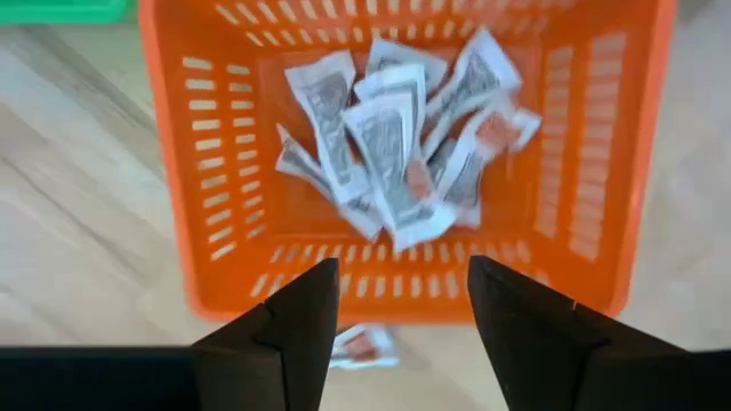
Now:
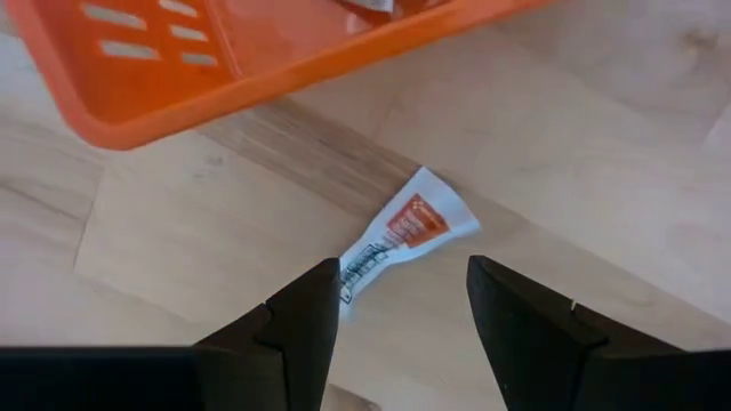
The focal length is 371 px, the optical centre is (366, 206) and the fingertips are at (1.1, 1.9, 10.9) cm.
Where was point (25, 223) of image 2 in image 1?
[110, 267]
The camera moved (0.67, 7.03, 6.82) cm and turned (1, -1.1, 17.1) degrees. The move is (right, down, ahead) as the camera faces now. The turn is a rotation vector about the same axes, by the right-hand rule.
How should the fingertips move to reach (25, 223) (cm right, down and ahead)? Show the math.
Match in image 1: (110, 267)
Lens distortion: small
With the camera's turn undone = (110, 267) rotated by (-1, 1.1, -17.1) degrees = (149, 344)
Shift in x = 149 - 25 = 124 px
Pixels from centre = 149 - 366 = -217 px
Depth = (focal length * move right - pixels from centre * move ahead) / shift = (371 * 0.67 - (-217) * 6.82) / 124 = (248.57 - (-1479.94)) / 124 = 1728.51 / 124 = 13.9 cm
Right of the camera ≈ -13.0 cm
Down from the camera ≈ 0.6 cm
From the fingertips = (right, down, depth) - fingertips = (-13.0, 0.6, 13.9) - (1.1, 1.9, 10.9) = (-14.1, -1.3, 3.0) cm
Between the fingers? no
